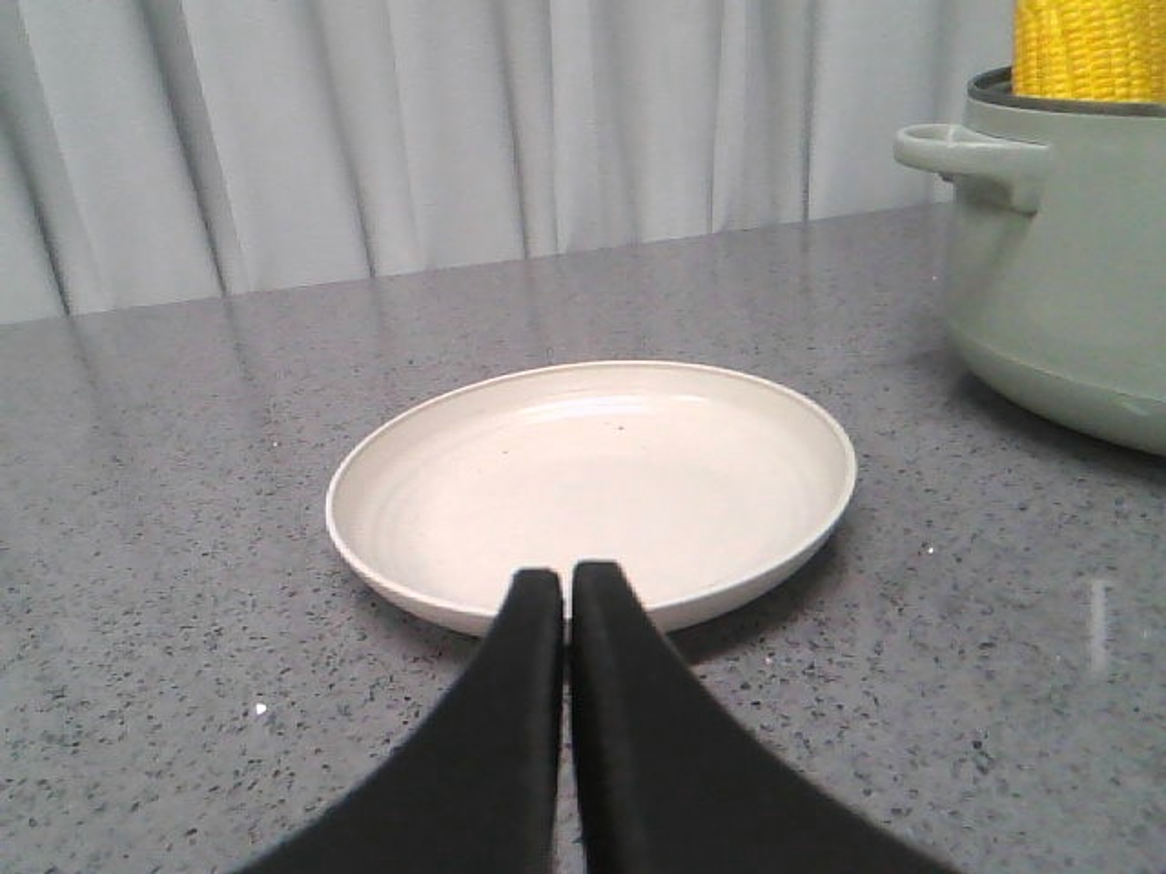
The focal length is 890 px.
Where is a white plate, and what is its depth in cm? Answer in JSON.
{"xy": [591, 476], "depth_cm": 36.4}
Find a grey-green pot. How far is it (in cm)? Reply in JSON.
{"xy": [1077, 275], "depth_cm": 32.4}
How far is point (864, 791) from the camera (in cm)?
21.6
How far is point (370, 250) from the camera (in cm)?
74.6
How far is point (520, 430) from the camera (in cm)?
40.6
